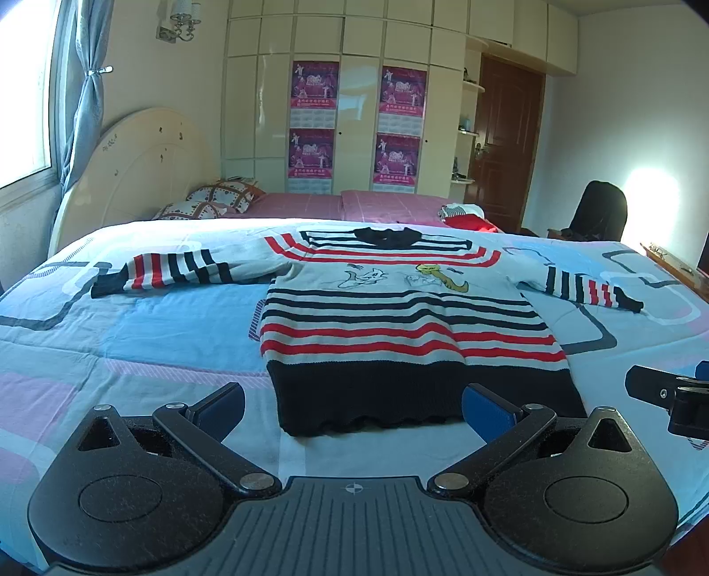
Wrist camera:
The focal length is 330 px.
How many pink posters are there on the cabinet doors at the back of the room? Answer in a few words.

Four pink posters

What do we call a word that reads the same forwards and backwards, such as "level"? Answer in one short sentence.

It is called a palindrome.

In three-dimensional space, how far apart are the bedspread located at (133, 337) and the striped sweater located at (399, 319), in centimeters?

36.5

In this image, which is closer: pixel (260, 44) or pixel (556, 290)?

pixel (556, 290)

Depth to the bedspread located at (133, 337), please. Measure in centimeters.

37.5

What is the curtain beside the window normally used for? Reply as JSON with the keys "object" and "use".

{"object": "curtain", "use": "covering a window to block light or give privacy"}

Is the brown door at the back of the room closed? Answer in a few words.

Yes, it's closed.

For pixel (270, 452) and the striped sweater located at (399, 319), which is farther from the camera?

striped sweater located at (399, 319)

